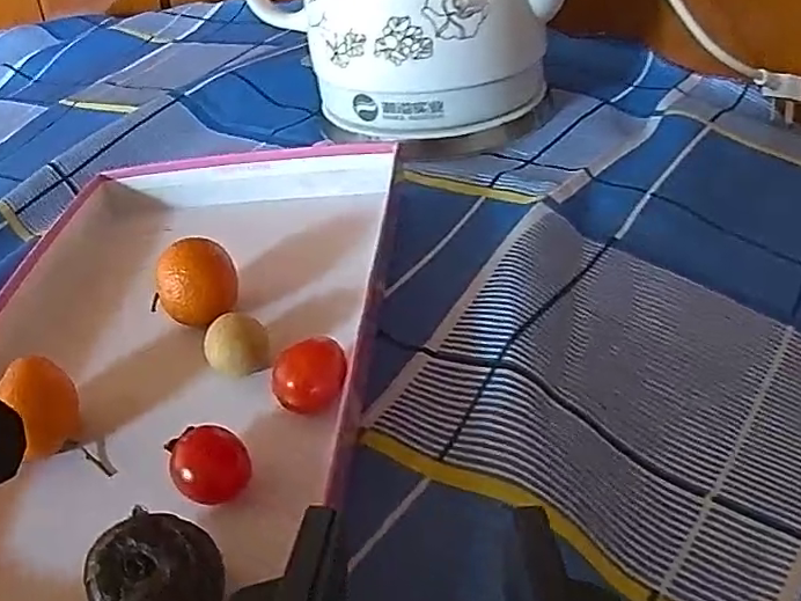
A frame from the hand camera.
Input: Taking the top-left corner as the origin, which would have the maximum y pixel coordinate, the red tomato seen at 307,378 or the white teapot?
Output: the red tomato
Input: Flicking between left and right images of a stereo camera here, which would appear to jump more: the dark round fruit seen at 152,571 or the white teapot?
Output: the dark round fruit
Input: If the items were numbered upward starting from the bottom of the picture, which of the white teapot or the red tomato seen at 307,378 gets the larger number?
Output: the white teapot
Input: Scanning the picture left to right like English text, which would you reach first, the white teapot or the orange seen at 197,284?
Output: the orange
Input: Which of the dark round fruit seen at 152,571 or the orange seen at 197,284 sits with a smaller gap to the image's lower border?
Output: the dark round fruit
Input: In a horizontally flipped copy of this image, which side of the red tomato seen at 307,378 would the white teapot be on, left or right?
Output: left
